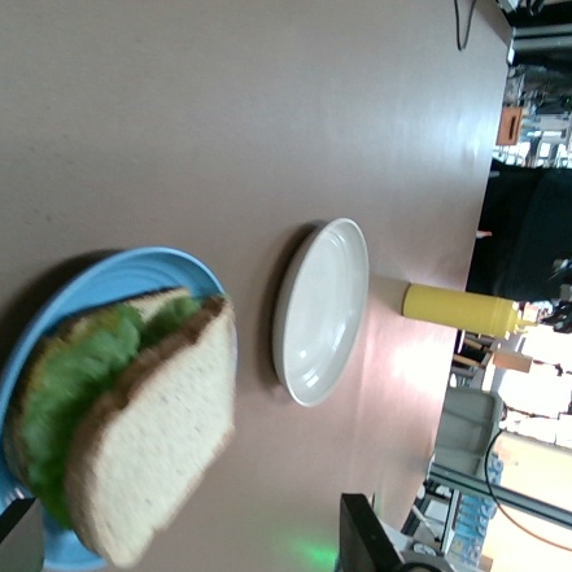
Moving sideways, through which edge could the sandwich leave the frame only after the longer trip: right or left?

right

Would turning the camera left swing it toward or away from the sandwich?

toward

